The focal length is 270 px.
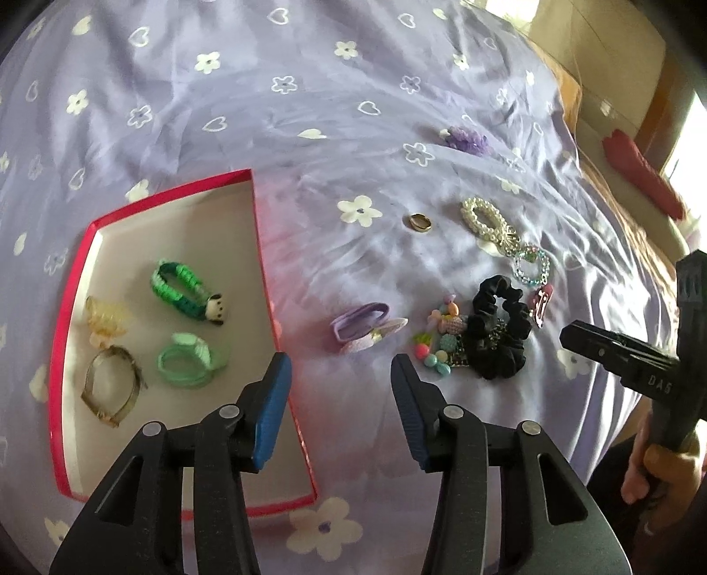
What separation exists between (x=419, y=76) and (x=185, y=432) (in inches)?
23.51

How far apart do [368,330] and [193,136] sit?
13.58 inches

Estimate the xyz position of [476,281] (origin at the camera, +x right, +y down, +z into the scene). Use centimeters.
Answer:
(12.4, -0.9, 22.9)

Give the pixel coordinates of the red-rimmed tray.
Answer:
[261,247]

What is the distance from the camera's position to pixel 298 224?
244mm

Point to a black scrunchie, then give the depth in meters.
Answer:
(499, 332), 0.185 meters

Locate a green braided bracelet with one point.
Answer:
(181, 285)

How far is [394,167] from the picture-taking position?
0.979ft

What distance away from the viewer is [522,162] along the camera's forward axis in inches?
16.80

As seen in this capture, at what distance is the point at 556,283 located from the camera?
23.6 centimetres

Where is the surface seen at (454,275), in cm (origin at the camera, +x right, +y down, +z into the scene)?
(10.1, -1.4, 22.9)

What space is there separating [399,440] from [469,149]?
0.404 meters

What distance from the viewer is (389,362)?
0.179 m

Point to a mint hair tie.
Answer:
(188, 364)

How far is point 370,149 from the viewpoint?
1.021 ft

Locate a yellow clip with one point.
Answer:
(103, 316)

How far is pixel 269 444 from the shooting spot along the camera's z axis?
0.074 m

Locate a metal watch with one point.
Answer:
(110, 385)

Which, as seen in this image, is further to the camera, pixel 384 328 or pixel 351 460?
pixel 384 328

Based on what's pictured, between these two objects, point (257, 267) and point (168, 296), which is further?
point (257, 267)

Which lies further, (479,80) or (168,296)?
(479,80)

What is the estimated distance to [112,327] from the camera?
16.1 centimetres

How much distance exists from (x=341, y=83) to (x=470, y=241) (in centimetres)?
36.0
